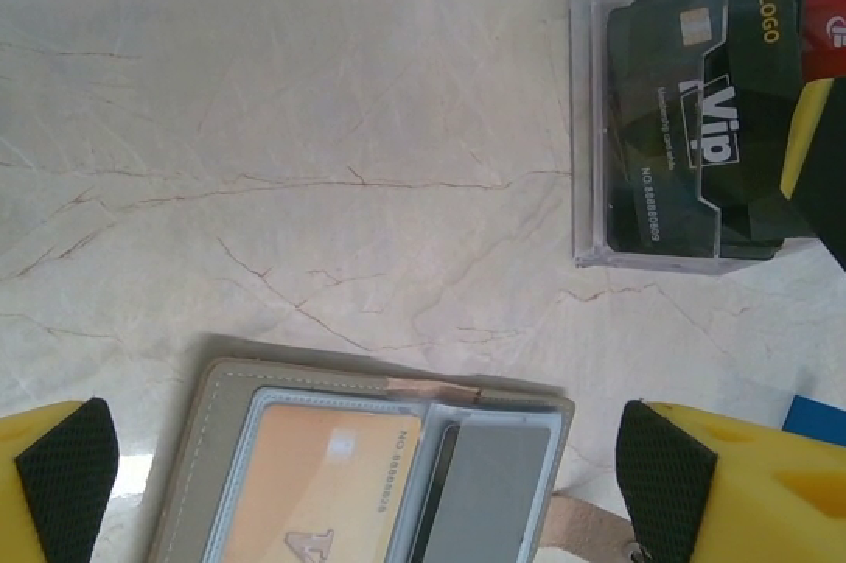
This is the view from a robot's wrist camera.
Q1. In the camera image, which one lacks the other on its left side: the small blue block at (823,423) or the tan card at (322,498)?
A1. the tan card

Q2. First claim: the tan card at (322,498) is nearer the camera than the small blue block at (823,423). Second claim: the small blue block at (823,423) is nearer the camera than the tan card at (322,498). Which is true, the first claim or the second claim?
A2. the first claim

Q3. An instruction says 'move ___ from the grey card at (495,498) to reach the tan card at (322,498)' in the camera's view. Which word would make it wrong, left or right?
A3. right

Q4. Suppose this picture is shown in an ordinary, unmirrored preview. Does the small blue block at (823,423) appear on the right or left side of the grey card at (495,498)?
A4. right

